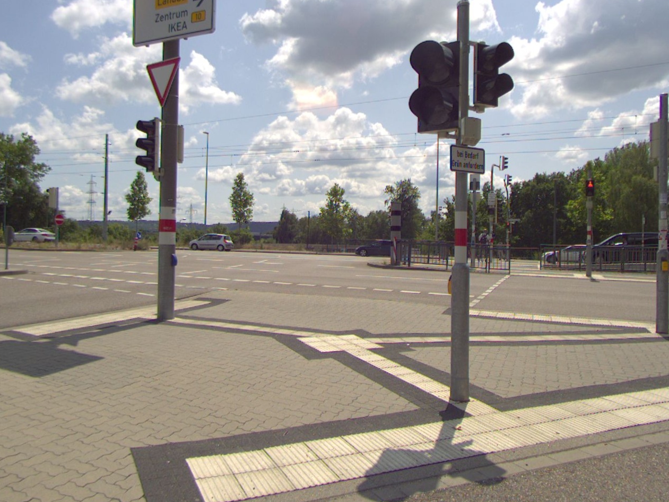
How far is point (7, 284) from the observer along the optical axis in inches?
463

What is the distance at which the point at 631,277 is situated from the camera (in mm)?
16697

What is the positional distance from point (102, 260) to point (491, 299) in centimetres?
1520

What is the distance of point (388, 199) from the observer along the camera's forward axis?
21194mm

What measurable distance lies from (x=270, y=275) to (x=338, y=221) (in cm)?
3861

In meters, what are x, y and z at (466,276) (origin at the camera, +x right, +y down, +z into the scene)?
(3.93, 0.72, 15.95)

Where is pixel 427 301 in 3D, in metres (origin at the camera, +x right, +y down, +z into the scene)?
(1.86, 0.98, 10.67)

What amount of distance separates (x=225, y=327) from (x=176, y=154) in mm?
3028

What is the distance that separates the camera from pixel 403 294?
1188cm

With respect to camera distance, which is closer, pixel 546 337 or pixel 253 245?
pixel 546 337

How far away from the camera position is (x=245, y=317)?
8.77 meters

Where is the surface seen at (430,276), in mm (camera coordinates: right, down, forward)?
(2872, 720, 15962)

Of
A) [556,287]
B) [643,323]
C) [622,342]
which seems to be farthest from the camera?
[556,287]

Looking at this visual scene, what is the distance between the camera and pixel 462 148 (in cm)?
482

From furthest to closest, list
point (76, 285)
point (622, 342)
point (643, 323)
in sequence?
point (76, 285), point (643, 323), point (622, 342)

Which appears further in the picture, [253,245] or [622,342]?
[253,245]

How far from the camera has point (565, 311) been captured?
9888mm

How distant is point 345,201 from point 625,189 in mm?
35915

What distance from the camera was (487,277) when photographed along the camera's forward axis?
1582cm

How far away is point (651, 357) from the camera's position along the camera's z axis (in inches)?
252

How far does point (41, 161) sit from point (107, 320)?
70.3 metres

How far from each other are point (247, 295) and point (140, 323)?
3.06m

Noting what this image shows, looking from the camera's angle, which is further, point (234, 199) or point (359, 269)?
point (234, 199)
